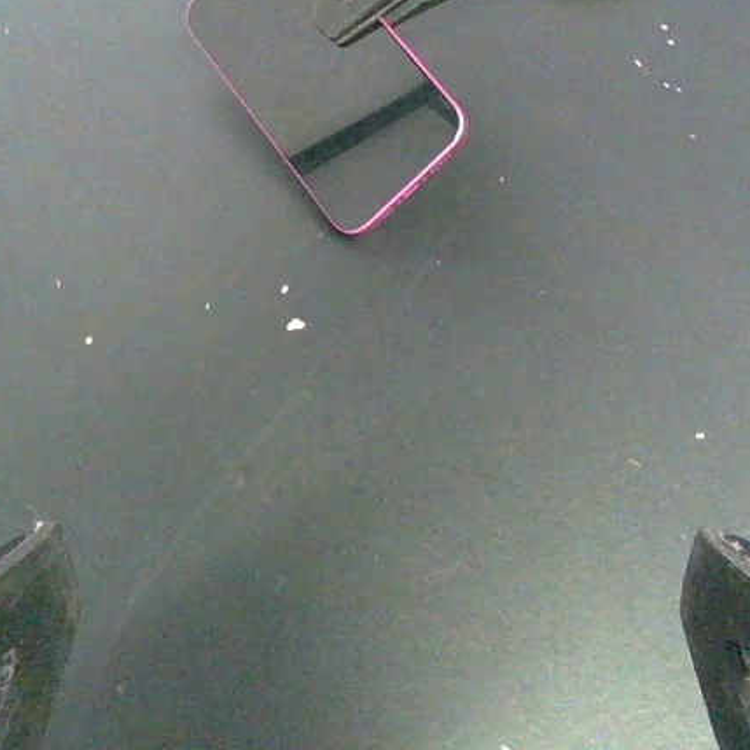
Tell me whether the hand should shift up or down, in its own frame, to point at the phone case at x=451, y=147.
up

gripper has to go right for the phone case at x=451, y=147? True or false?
true

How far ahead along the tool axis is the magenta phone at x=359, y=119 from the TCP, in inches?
~8.9 in

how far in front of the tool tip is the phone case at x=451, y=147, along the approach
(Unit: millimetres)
~207 mm

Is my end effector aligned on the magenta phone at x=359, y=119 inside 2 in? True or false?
true

